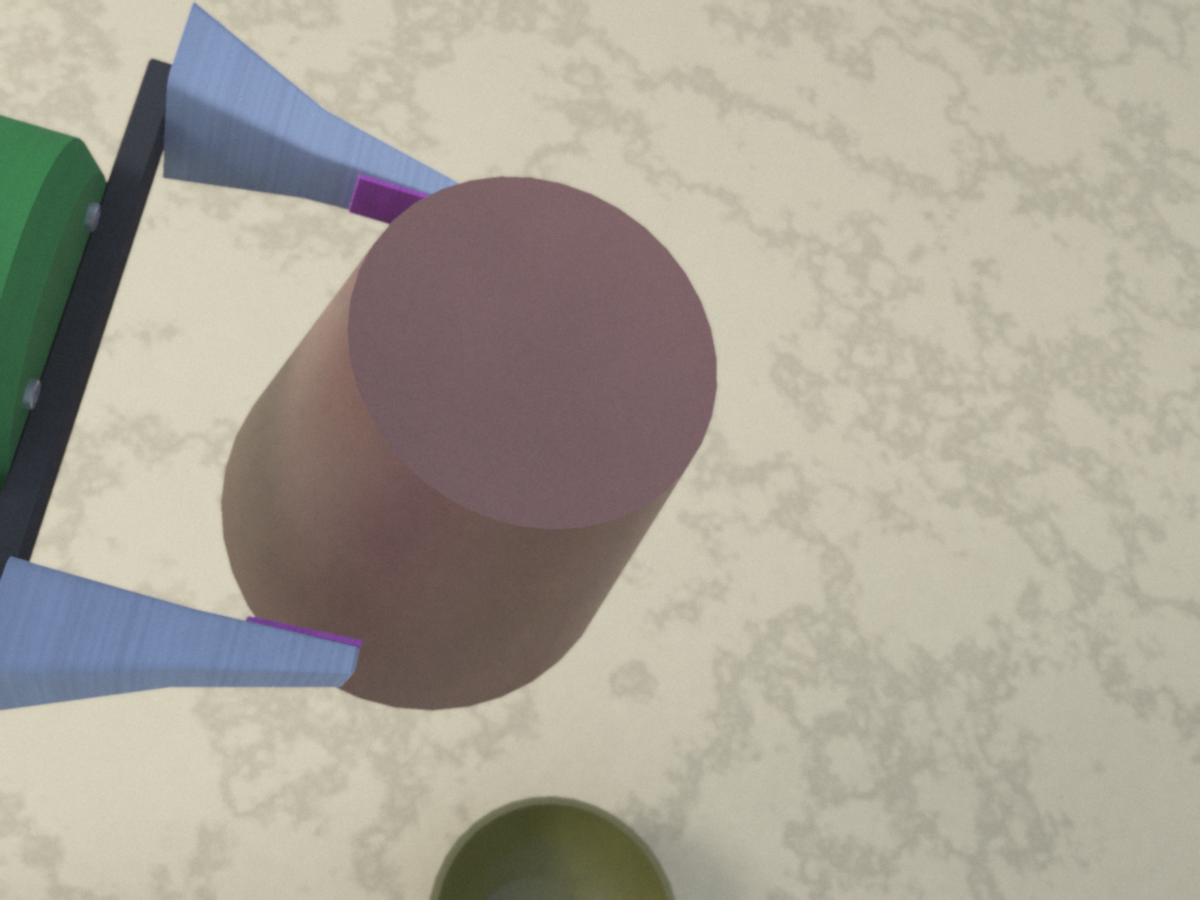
> What's the camera's distance to the spot at (707,820) (inches)?
Roughly 22.0 inches.
> What's the camera's distance to the cup located at (472,440) (inches)?
Roughly 8.1 inches.
> What's the camera's distance to the spot at (373,433) (inches)?
Roughly 7.9 inches.
> What's the camera's distance to the spot at (251,145) (inches)?
Roughly 10.0 inches.
